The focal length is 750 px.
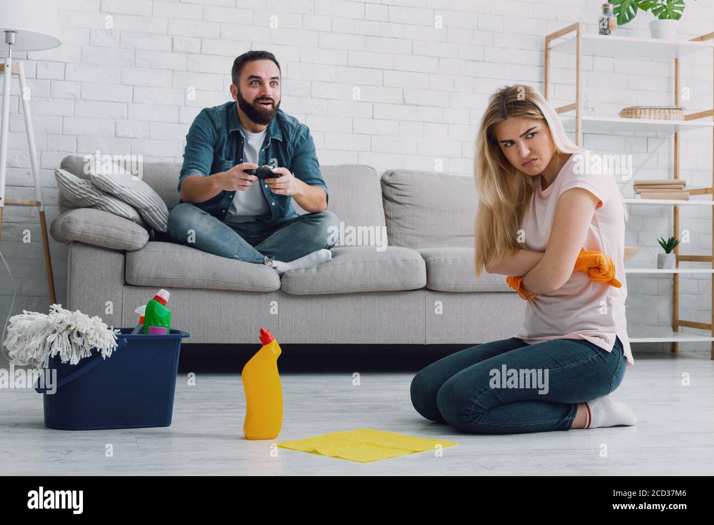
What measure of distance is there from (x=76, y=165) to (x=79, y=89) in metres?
0.46

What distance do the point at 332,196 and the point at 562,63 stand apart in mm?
1551

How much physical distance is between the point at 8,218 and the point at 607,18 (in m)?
2.98

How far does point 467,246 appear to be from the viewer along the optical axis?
11.3ft

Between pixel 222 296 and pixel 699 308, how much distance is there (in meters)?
2.71

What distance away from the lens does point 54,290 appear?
317cm

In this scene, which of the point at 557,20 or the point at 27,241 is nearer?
the point at 27,241

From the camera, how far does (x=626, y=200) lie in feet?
11.4

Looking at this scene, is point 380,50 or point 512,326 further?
point 380,50

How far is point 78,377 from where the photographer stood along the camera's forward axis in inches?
67.4

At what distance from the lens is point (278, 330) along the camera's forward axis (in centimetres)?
269

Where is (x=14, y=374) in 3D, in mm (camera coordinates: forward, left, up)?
(2549, 1169, -383)

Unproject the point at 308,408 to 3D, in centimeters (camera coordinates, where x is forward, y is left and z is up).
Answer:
(212, 14, -41)

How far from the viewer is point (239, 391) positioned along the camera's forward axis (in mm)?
2385

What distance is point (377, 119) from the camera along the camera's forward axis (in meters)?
3.73

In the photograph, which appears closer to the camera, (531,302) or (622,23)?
(531,302)

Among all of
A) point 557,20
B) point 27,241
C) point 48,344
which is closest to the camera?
point 48,344

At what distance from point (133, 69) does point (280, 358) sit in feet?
4.88

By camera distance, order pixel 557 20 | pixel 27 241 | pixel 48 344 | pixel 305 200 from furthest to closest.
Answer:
1. pixel 557 20
2. pixel 27 241
3. pixel 305 200
4. pixel 48 344

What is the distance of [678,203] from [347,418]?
2453 mm

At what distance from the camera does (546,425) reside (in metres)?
1.78

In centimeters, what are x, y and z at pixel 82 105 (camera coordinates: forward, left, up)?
(337, 124, 71)

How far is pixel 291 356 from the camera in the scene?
11.1ft
